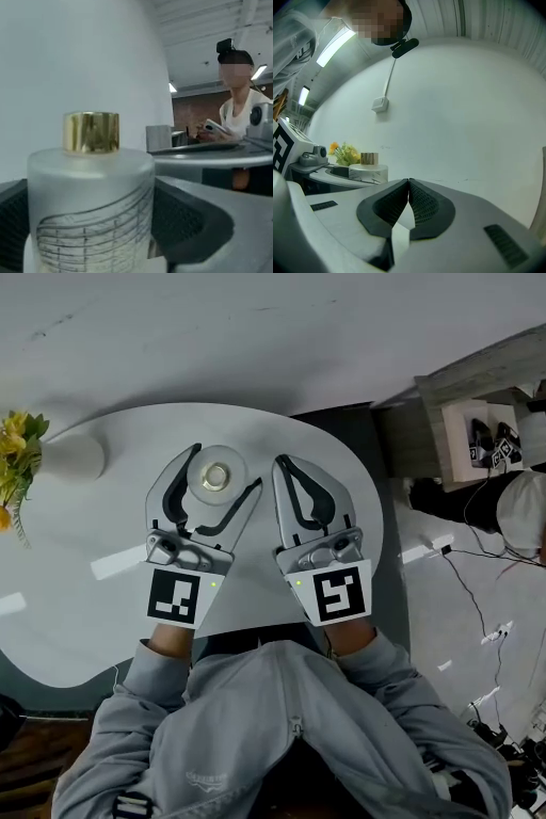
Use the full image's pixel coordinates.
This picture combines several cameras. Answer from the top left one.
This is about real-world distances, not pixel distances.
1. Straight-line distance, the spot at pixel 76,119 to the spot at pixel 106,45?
55.9 cm
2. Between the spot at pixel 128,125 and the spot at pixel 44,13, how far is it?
49.5 cm
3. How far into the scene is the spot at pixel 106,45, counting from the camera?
52.0 cm
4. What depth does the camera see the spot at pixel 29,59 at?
25.0 cm
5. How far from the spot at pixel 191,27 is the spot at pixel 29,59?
276.9 cm
